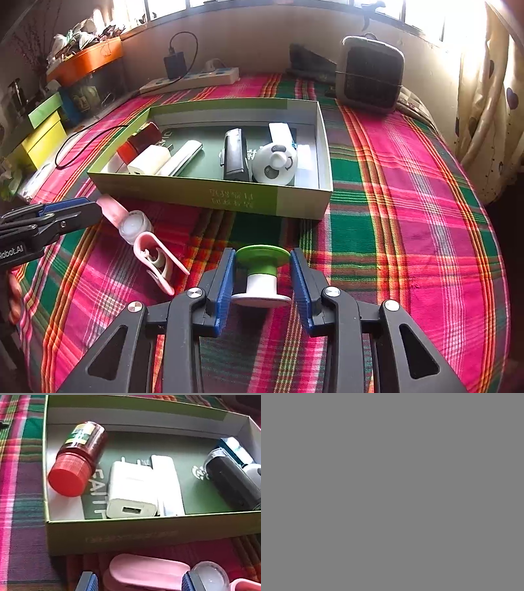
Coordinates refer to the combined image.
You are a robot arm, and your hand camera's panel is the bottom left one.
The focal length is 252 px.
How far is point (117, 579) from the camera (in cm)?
12.6
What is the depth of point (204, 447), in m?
0.266
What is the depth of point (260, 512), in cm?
17.0
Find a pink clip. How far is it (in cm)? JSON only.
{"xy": [145, 577], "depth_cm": 12.9}
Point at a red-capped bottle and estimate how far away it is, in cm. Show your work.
Position in the image: (77, 460)
Endpoints: (59, 449), (95, 467)
Apparent size = √((95 − 59)² + (467 − 449)²) = 40 px
Real size ≈ 2.8 cm
Distance = focal length × real size ÷ apparent size = 252 × 2.8 ÷ 40 = 17.6 cm
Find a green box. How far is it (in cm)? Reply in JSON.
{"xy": [171, 531], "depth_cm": 15.5}
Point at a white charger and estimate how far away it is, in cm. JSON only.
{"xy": [130, 493], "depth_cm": 16.5}
